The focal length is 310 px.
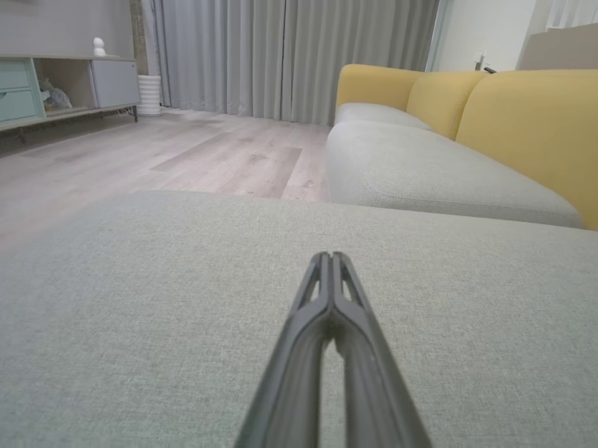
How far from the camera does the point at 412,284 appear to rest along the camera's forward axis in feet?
0.876

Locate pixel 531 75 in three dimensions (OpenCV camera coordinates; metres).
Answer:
(0.853, -0.551, 1.035)

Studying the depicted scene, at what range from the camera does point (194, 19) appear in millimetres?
3347

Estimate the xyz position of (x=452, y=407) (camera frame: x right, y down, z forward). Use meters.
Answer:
(0.093, 0.111, 0.169)

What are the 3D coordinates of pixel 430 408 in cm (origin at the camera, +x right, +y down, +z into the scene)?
(7.8, 11.1, 16.9)

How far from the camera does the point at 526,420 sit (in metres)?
0.161

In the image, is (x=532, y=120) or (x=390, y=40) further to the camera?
(x=390, y=40)

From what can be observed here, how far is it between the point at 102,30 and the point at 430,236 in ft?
10.854

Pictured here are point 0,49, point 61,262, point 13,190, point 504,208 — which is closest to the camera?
point 61,262

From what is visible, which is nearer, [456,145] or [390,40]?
[456,145]

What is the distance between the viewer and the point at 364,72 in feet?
8.640

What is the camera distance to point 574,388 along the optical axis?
17.7cm

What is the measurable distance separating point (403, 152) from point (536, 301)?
675mm

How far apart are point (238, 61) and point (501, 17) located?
8.542ft

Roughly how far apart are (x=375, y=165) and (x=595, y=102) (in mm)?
597

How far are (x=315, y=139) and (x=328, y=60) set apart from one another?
1.137m

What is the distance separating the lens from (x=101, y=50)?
8.185ft

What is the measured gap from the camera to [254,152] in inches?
86.52

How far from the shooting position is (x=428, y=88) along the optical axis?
2082mm

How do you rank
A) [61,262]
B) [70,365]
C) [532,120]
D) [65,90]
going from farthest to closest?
[65,90]
[532,120]
[61,262]
[70,365]

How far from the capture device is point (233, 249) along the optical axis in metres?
0.313

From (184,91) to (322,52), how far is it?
1633mm
